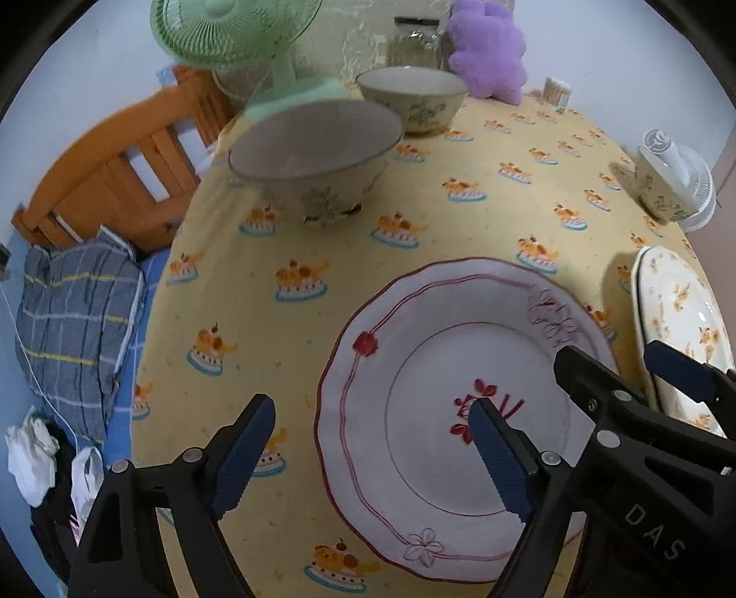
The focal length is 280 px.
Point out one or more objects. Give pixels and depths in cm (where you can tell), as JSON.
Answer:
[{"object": "green fan", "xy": [239, 32]}, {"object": "orange chair", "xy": [115, 170]}, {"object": "yellow cloth", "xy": [322, 257], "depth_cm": 20.2}]

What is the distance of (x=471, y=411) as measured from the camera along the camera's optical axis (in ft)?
0.35

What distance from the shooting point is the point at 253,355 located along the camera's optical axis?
172 millimetres

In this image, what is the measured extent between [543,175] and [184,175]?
69.7 centimetres

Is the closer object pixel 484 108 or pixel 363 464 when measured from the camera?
pixel 363 464

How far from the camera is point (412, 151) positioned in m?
0.26

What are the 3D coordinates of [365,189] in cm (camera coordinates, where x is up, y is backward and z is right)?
(8.7, -17.3, -0.4)

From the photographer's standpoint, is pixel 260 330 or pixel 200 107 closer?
pixel 260 330

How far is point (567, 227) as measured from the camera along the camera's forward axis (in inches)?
8.29

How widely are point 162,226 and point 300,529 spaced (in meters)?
0.83

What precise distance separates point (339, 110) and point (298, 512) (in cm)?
29.5

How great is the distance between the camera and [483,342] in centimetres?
16.1

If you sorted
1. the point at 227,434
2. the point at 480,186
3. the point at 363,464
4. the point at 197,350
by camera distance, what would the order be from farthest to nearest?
the point at 480,186
the point at 197,350
the point at 363,464
the point at 227,434

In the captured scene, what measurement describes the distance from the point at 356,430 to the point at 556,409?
4.81 inches

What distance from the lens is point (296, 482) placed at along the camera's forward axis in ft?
0.46

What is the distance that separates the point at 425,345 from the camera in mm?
160

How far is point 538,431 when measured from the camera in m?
0.14

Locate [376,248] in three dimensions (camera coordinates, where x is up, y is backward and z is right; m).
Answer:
(0.053, -0.203, 0.004)
